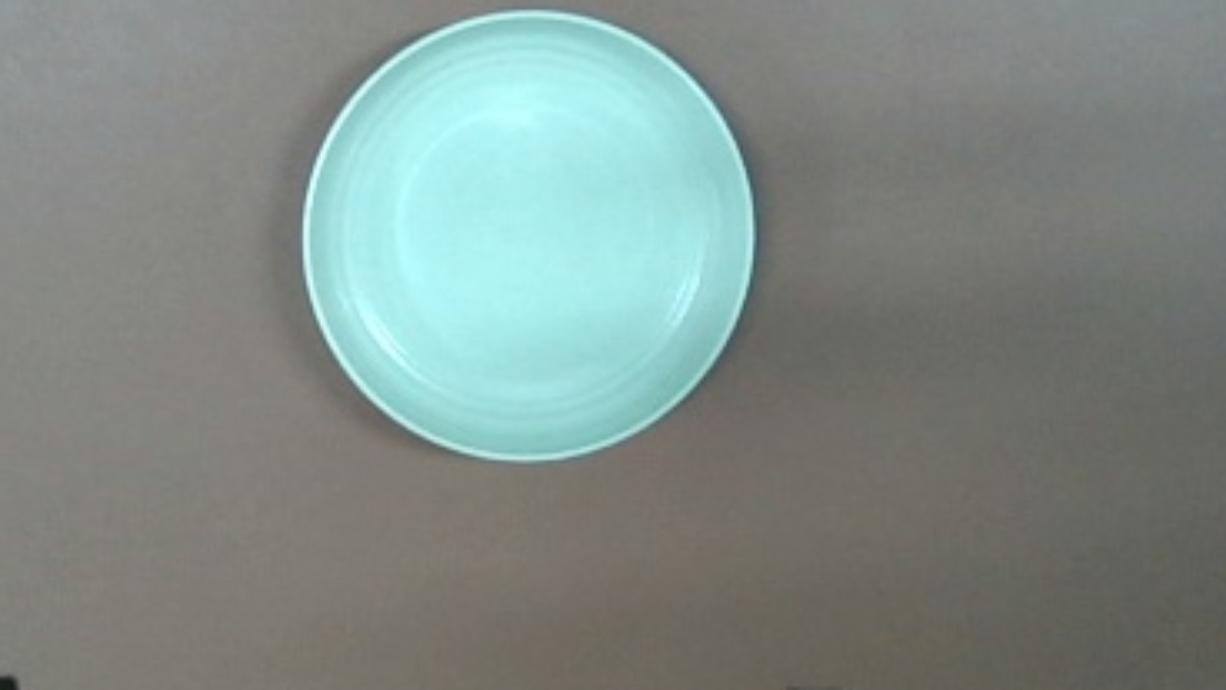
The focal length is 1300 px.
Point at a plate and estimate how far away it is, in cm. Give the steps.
Location: (528, 211)
Endpoints: (304, 235), (751, 235)
Size in the image = 751 - 304 = 447 px
True size ≈ 17.8 cm
Depth = focal length × true size / size in the image = 1300 × 17.8 / 447 = 51.8 cm
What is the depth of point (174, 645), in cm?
55.7
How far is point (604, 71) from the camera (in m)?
0.52
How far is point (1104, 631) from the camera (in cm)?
55.5
